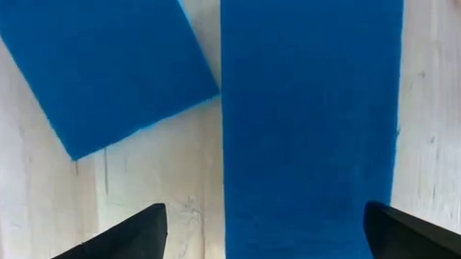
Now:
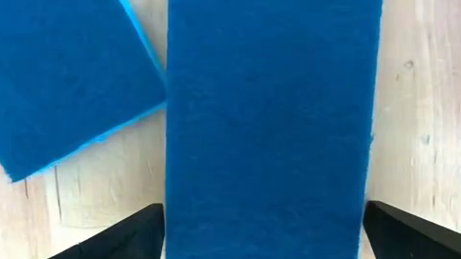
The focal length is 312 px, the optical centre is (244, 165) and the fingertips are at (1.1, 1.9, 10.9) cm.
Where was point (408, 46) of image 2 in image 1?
[422, 60]
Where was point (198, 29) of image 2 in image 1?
[250, 41]
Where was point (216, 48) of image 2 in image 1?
[265, 57]
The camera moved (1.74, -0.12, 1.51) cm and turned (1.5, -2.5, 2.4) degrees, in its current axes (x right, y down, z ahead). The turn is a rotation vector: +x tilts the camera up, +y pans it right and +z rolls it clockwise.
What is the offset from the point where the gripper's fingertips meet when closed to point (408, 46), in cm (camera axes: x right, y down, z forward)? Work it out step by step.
Match in image 1: (422, 60)
Lens distortion: small
Corrected for the turn = (422, 60) rotated by (-1.5, 2.5, -2.4) degrees = (434, 59)
Parallax in x = 434 − 408 = 26 px
Pixels from centre = 434 − 244 = 190 px
Depth = (focal length × move right − pixels from centre × move ahead) ÷ parallax = (312 × 1.74 − 190 × 1.51) ÷ 26 = (542.88 − 286.9) ÷ 26 = 255.98 ÷ 26 = 9.8 cm
Right of the camera = (x − centre x) × depth ÷ focal length = (408 − 244) × 9.8 ÷ 312 = 5.2 cm
Down from the camera = (y − centre y) × depth ÷ focal length = (46 − 165) × 9.8 ÷ 312 = -3.7 cm
Offset = (right, down, depth) − fingertips = (5.2, -3.7, 9.8) − (1.1, 1.9, 10.9) = (4.1, -5.6, -1.1) cm
Between the fingers? no
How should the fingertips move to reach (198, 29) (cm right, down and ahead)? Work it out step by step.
Match in image 1: (250, 41)
Lens distortion: small
Corrected for the turn = (250, 41) rotated by (-1.5, 2.5, -2.4) degrees = (259, 50)
Parallax in x = 259 − 198 = 61 px
Pixels from centre = 259 − 244 = 15 px
Depth = (focal length × move right − pixels from centre × move ahead) ÷ parallax = (312 × 1.74 − 15 × 1.51) ÷ 61 = (542.88 − 22.65) ÷ 61 = 520.23 ÷ 61 = 8.5 cm
Right of the camera = (x − centre x) × depth ÷ focal length = (198 − 244) × 8.5 ÷ 312 = -1.3 cm
Down from the camera = (y − centre y) × depth ÷ focal length = (29 − 165) × 8.5 ÷ 312 = -3.7 cm
Offset = (right, down, depth) − fingertips = (-1.3, -3.7, 8.5) − (1.1, 1.9, 10.9) = (-2.4, -5.6, -2.4) cm
Between the fingers? no
